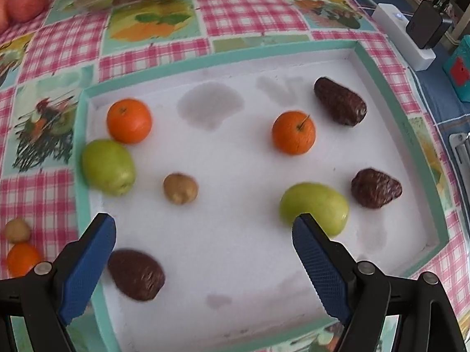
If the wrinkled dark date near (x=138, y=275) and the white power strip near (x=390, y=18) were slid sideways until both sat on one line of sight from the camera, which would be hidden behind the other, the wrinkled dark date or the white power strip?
the white power strip

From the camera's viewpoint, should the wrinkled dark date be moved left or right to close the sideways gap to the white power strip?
right

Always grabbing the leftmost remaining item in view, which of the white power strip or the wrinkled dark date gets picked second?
the white power strip

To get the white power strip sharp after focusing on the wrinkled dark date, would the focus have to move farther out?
yes

